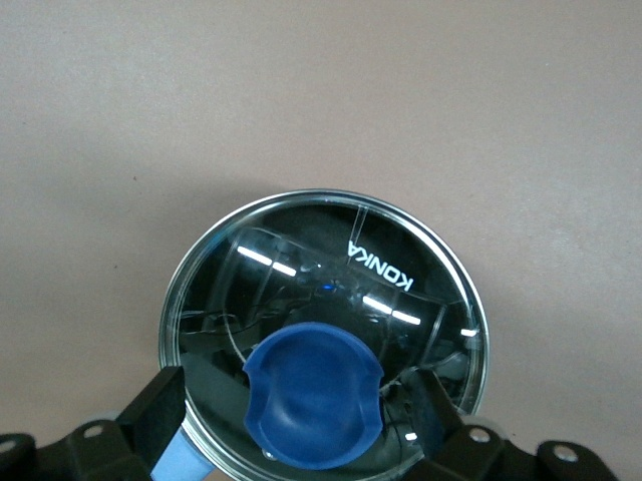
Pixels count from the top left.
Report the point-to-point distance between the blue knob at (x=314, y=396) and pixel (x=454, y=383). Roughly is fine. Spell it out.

eighty-three millimetres

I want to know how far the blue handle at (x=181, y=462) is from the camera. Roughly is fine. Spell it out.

two hundred eighteen millimetres

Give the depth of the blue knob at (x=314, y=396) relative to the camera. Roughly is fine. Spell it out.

one hundred fifty-nine millimetres

